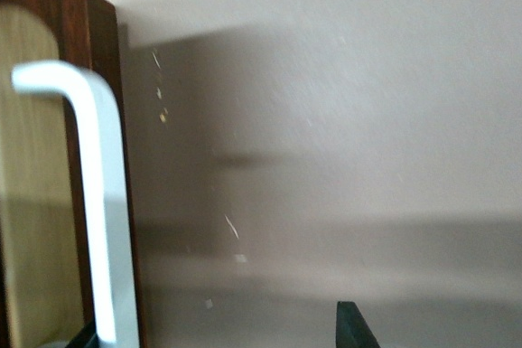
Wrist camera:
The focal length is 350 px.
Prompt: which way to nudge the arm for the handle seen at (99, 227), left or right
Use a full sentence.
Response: Relative to the end effector, the handle seen at (99, 227) falls on the left.

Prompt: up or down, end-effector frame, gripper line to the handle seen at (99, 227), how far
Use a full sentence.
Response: On the wrist cam picture, the handle seen at (99, 227) is away from where the fingers aim, vertically, by 5.0 centimeters up.

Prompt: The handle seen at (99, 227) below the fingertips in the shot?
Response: No.

